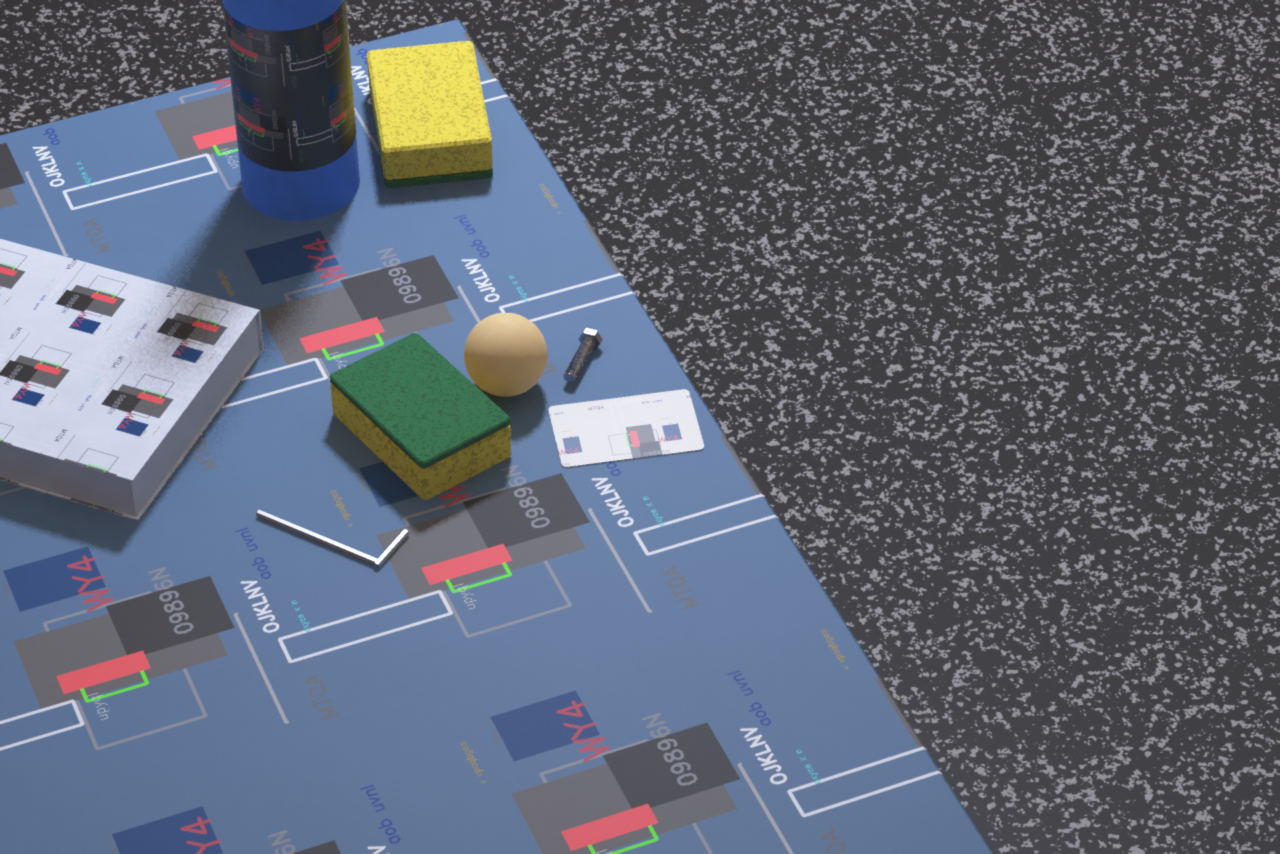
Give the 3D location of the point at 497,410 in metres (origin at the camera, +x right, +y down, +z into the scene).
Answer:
(-0.084, -0.010, 2.203)

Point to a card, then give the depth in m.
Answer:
[625,428], 2.237 m

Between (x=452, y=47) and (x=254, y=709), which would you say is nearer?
(x=254, y=709)

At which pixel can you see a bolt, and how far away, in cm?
(582, 353), 227.4 cm

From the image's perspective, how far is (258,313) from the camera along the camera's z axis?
2271mm

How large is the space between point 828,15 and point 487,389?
4.734 feet

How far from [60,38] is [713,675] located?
1698 millimetres

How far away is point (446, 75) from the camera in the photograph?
96.09 inches

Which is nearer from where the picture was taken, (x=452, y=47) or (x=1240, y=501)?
(x=452, y=47)

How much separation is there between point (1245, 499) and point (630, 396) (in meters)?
0.996

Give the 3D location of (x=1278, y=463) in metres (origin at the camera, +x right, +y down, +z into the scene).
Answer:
(0.536, 0.031, 3.141)

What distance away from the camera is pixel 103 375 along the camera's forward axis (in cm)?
222.8

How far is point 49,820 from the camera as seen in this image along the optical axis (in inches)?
79.31

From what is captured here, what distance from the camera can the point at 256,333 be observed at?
228.1 cm

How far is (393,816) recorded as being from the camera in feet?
6.608

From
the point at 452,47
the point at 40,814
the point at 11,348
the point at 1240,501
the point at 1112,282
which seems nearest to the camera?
the point at 40,814

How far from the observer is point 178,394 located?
2.215 m

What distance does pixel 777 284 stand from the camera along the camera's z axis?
3317 millimetres

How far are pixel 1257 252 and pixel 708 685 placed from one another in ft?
4.569
